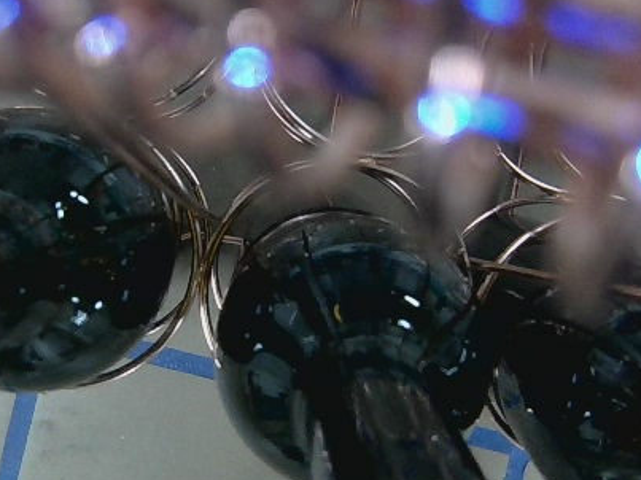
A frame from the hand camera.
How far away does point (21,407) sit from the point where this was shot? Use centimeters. 34.2 centimeters.
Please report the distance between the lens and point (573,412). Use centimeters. I'd estimate 19.4 centimeters.
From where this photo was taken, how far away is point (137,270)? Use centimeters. It's 18.1 centimeters away.
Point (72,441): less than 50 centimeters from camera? Yes
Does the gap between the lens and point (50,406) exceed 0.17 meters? Yes
